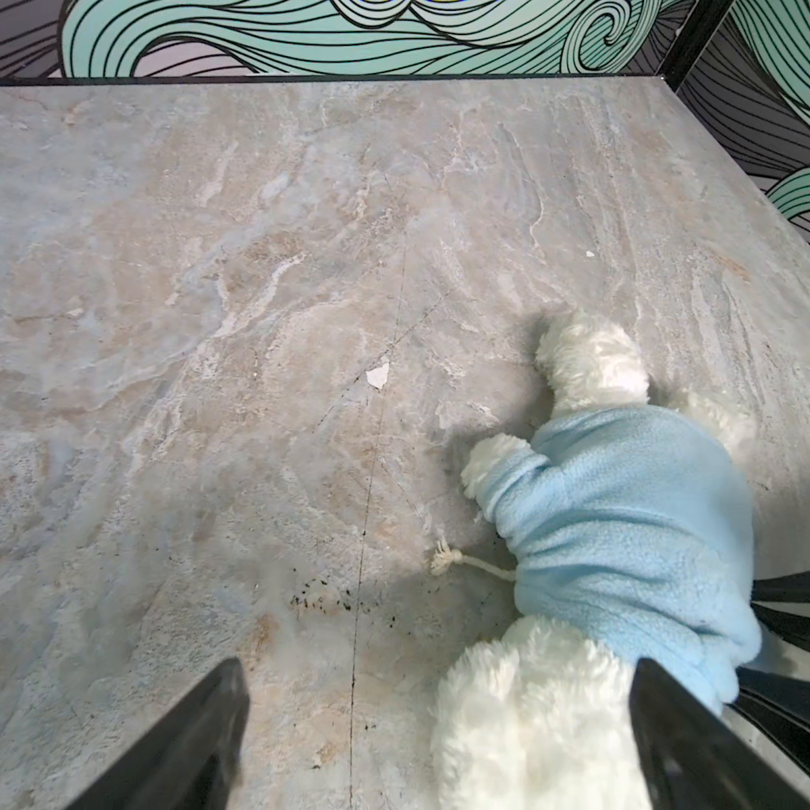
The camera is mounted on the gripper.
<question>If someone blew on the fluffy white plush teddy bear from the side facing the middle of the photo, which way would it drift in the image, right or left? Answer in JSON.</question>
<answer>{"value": "right"}</answer>
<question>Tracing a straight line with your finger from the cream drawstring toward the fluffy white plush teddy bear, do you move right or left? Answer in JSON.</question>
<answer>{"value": "right"}</answer>
